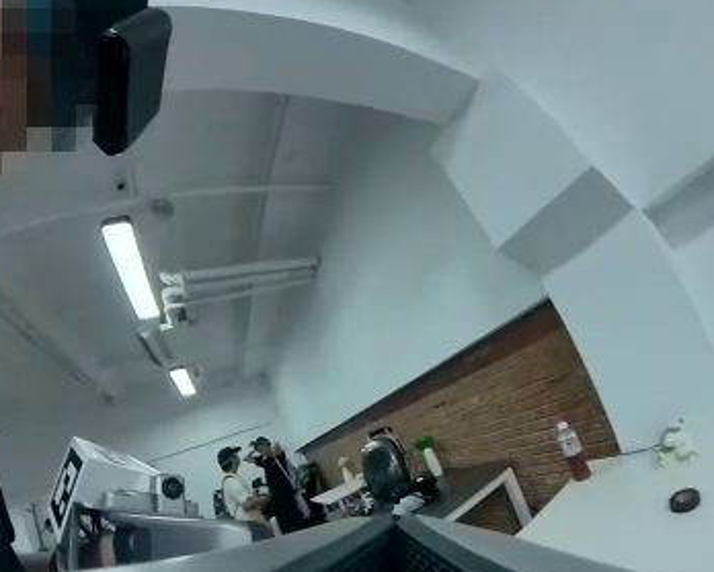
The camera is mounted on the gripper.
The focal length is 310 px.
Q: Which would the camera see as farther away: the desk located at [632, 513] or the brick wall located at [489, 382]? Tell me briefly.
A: Farther: the brick wall
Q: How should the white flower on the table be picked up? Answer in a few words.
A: Gently, by the stem
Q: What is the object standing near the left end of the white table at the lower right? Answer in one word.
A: Bottle
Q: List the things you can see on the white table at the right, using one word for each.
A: Bottle, flower, roll
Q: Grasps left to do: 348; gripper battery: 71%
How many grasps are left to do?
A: There are 348 grasps left to do.
